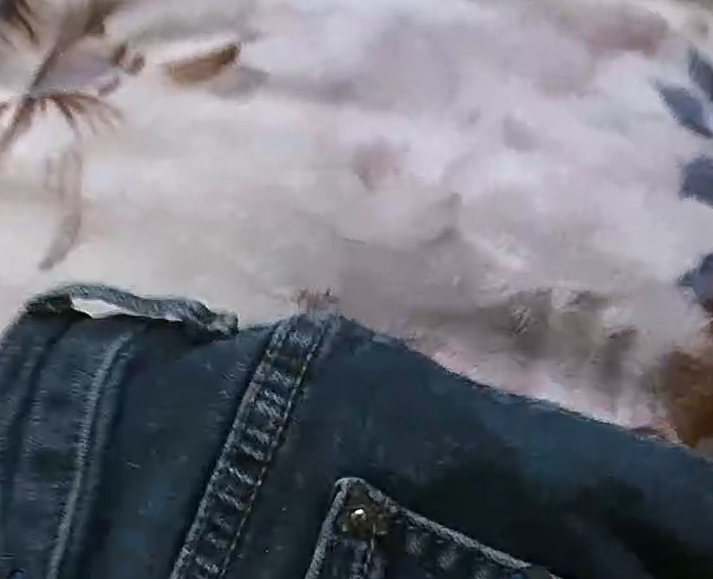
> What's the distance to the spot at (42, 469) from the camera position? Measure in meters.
0.14
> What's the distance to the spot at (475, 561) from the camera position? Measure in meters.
0.14
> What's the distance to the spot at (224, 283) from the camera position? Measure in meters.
0.19
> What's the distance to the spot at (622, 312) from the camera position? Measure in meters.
0.19
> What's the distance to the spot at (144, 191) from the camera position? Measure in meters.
0.20
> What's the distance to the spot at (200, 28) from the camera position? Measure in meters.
0.23
